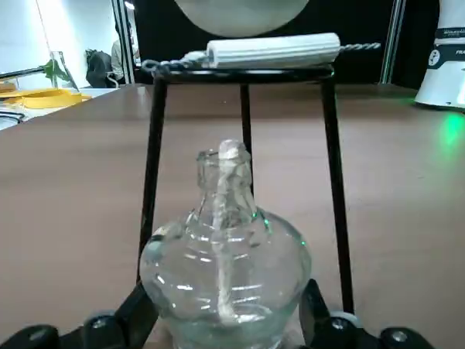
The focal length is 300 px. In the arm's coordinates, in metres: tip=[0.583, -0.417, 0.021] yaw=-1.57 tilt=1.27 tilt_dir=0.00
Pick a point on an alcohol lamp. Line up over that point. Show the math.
Alcohol lamp: pixel (226, 272)
Spot straight below the gripper: (229, 287)
Gap right in the picture ≈ 0.002 m
Gap up in the picture ≈ -0.028 m (measured parallel to the ground, though from here the point appears above the landing spot)
Picture right, in the arm's axes = (cos(yaw), sin(yaw)) = (cos(-1.57), sin(-1.57)) = (0.001, -1.000)
Picture up, in the arm's axes = (-sin(yaw), cos(yaw)) = (1.000, 0.001)
Move = gap right * picture right + gap up * picture up = 0.002 * (0.001, -1.000) + (-0.028) * (1.000, 0.001) = (-0.028, -0.002) m
Target = tip + move = (0.583, -0.417) + (-0.028, -0.002) = (0.555, -0.419) m
Distance to move = sqrt((-0.028)^2 + (-0.002)^2) = 0.028 m
Lined up already (within 0.02 m)? 0.028 >= 0.02, so no
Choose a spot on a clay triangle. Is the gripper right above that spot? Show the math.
Clay triangle: pixel (271, 52)
Spot straight below the gripper: (229, 287)
Gap right in the picture ≈ 0.021 m
Gap up in the picture ≈ 0.008 m
Picture right, in the arm's axes = (cos(yaw), sin(yaw)) = (cos(-1.57), sin(-1.57)) = (0.001, -1.000)
Picture up, in the arm's axes = (-sin(yaw), cos(yaw)) = (1.000, 0.001)
Move = gap right * picture right + gap up * picture up = 0.021 * (0.001, -1.000) + 0.008 * (1.000, 0.001) = (0.008, -0.021) m
Target = tip + move = (0.583, -0.417) + (0.008, -0.021) = (0.591, -0.438) m
Distance to move = sqrt(0.008^2 + (-0.021)^2) = 0.022 m
Lined up (within 0.02 m)? 0.022 >= 0.02, so no
